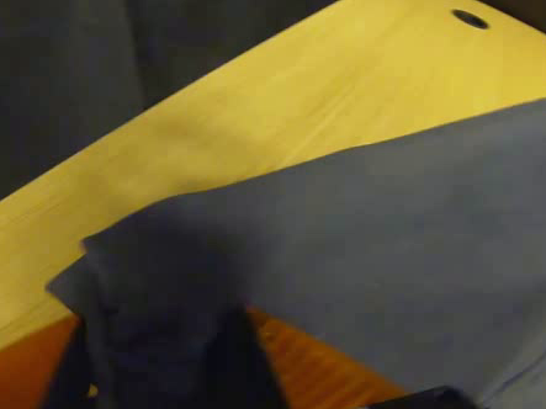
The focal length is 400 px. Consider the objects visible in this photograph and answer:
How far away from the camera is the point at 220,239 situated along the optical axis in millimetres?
176

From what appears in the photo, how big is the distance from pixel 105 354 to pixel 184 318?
0.034 meters

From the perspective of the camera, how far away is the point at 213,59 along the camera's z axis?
0.598m

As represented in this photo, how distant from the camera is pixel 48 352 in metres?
0.099

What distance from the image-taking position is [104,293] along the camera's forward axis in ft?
0.477

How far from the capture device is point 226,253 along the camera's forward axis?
17.1 centimetres

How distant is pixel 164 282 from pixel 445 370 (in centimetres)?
12.8

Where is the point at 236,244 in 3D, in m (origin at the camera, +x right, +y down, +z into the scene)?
(-0.016, 0.020, 0.175)

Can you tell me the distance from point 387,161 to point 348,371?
154 millimetres

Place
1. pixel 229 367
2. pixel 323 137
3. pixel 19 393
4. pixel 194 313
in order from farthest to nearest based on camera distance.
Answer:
pixel 323 137 → pixel 194 313 → pixel 229 367 → pixel 19 393

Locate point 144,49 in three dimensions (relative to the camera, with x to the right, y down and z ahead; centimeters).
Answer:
(-18.8, -26.8, 53.5)

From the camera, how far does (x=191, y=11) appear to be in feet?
1.735

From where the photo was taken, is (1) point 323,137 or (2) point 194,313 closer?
(2) point 194,313

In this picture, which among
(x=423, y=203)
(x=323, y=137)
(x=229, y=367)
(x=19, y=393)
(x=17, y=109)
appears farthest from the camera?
(x=17, y=109)

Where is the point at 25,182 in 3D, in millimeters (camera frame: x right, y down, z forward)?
(-393, -31, 541)

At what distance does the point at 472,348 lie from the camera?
0.497 feet

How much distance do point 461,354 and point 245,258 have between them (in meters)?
0.112

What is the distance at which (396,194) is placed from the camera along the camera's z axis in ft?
0.692

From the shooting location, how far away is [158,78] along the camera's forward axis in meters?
0.577

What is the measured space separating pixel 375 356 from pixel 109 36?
1.853ft

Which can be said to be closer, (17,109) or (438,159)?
(438,159)

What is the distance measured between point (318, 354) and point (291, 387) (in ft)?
0.070

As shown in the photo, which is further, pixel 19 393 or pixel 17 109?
pixel 17 109
